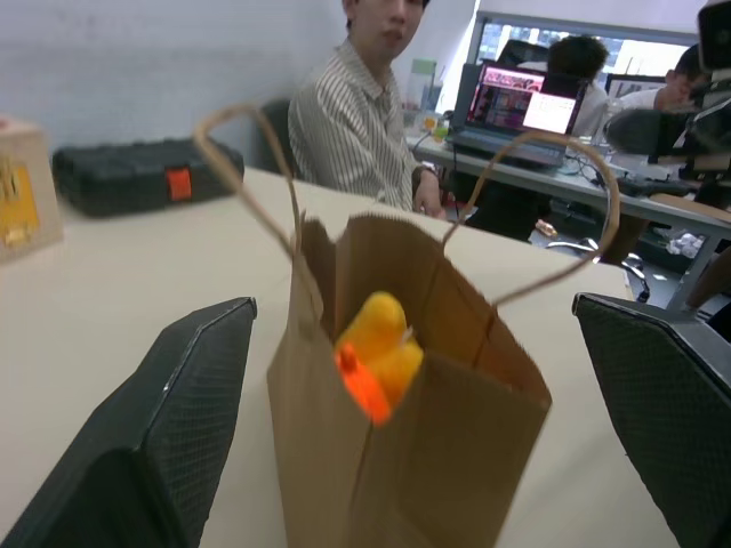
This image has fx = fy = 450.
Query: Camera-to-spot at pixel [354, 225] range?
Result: ~340 mm
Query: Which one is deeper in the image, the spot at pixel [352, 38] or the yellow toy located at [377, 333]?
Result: The spot at pixel [352, 38]
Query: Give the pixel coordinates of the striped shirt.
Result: [355, 119]
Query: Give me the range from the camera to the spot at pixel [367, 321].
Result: ~316 mm
